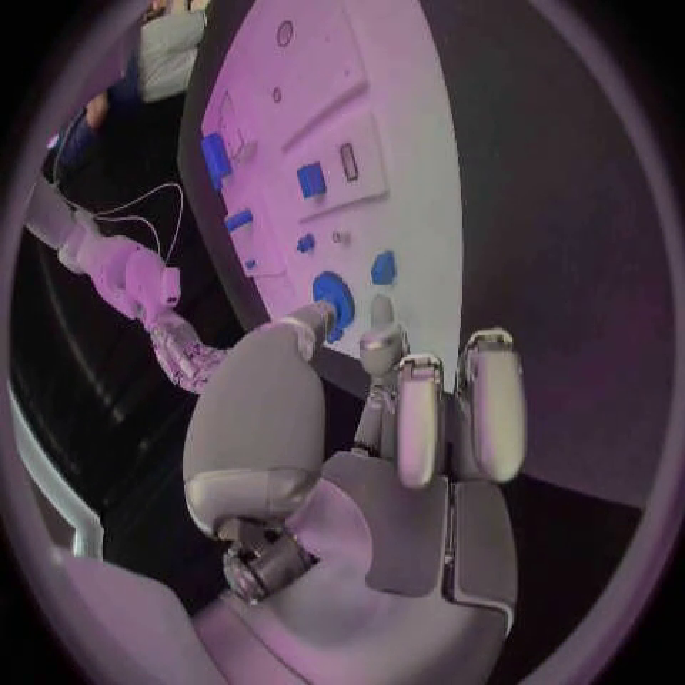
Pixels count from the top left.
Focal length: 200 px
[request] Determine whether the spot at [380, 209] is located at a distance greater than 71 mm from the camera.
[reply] yes
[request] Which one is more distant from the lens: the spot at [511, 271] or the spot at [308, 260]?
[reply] spot at [308, 260]
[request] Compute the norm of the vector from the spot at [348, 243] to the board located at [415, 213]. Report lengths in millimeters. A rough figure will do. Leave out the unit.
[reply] 73
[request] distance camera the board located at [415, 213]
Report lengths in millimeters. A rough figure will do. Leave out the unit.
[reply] 124
